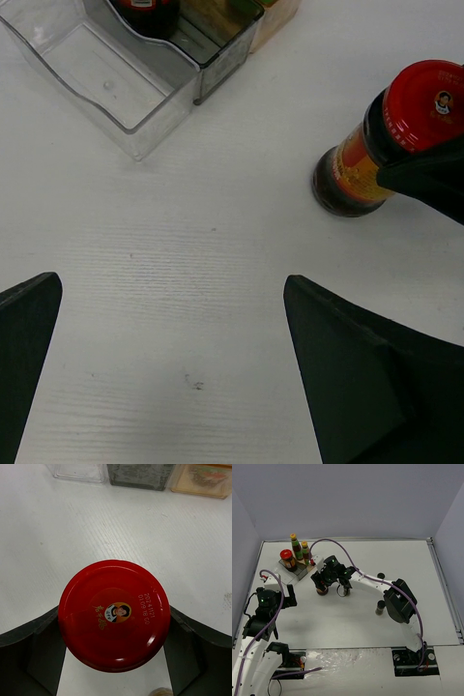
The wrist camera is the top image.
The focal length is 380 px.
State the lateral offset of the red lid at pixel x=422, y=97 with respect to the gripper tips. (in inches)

right 5.5 inches

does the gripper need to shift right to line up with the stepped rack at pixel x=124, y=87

no

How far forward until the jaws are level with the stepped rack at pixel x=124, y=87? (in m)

about 0.255 metres

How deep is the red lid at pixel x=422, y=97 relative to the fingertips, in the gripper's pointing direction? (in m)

about 0.117 metres

